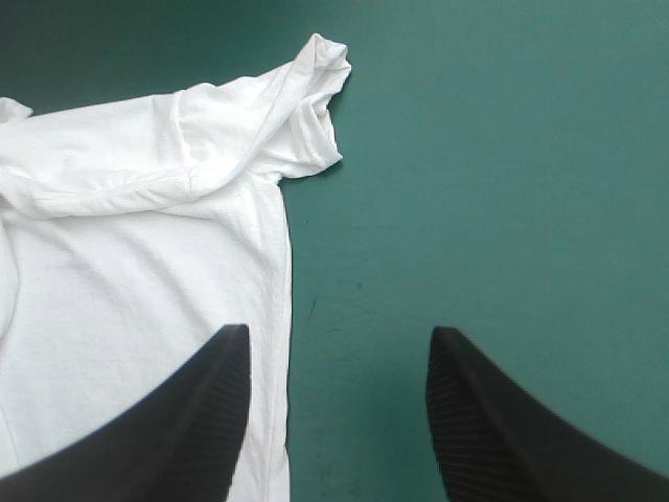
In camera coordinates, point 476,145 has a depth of 40 cm.
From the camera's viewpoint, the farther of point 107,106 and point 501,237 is point 107,106.
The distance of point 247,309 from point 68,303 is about 14 cm.
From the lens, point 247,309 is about 39 cm away.
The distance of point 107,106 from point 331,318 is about 27 cm.
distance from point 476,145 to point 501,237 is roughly 8 cm
